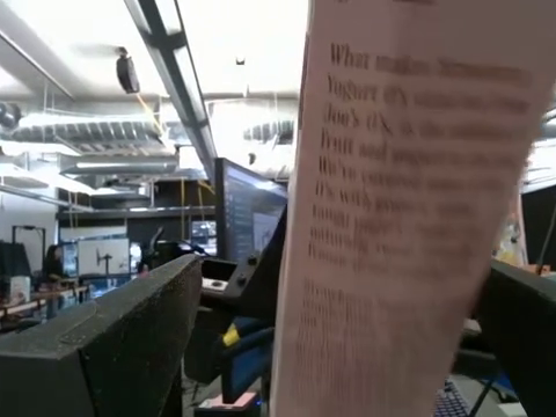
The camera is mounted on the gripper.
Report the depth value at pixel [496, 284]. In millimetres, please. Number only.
87

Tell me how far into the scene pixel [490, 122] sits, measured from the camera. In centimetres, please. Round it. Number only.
7

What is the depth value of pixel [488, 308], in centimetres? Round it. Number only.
9

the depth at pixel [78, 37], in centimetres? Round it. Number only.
329

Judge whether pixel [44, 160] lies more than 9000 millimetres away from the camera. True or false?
false

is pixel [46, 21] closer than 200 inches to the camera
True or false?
true

